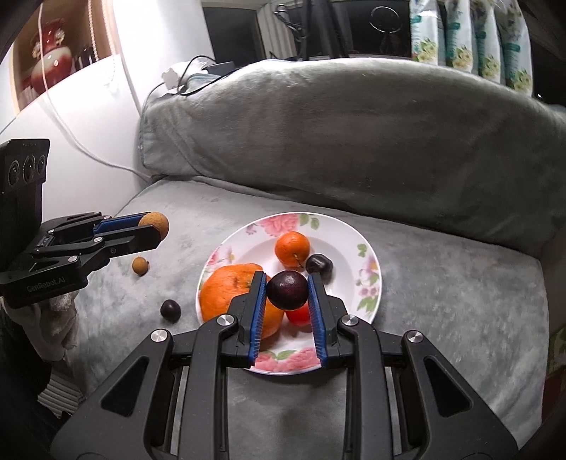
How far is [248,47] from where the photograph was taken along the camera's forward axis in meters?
0.762

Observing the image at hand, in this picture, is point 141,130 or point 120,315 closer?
point 120,315

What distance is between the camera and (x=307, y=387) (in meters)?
0.140

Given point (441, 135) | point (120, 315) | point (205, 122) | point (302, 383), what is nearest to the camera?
point (302, 383)

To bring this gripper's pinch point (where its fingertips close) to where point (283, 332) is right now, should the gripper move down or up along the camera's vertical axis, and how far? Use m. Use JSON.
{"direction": "down", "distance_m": 0.062}

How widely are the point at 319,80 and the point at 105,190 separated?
530mm

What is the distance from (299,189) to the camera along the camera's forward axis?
316mm

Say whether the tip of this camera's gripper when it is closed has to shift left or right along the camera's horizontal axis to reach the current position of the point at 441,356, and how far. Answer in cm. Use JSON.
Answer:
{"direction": "right", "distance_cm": 5.4}

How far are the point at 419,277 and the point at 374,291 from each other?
0.069 m

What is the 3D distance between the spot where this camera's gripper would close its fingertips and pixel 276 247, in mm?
99

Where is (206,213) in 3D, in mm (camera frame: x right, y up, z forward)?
(-131, 17, 350)

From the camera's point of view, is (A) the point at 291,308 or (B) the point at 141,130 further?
(B) the point at 141,130

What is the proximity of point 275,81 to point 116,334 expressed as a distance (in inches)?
14.82

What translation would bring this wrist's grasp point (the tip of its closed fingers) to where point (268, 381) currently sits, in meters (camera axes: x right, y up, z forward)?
(-0.014, -0.097, 0.020)

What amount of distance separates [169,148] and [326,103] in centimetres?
38.8

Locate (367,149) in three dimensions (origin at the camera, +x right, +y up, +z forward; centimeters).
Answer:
(9.3, 8.3, 22.2)

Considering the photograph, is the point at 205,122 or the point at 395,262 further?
the point at 205,122

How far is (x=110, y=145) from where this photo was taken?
0.386 metres

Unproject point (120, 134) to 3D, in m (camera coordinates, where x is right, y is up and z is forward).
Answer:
(-0.412, 0.224, 0.399)

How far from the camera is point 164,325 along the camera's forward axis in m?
0.204

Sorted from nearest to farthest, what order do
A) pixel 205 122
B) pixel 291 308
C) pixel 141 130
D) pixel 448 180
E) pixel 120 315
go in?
pixel 291 308 < pixel 448 180 < pixel 120 315 < pixel 205 122 < pixel 141 130

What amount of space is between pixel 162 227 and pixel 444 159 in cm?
27.4

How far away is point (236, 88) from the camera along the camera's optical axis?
0.251 meters

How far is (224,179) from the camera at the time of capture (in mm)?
413

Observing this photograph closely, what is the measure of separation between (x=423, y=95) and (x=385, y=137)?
0.218 feet

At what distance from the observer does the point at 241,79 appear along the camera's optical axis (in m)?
0.245

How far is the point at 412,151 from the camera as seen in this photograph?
0.643 ft
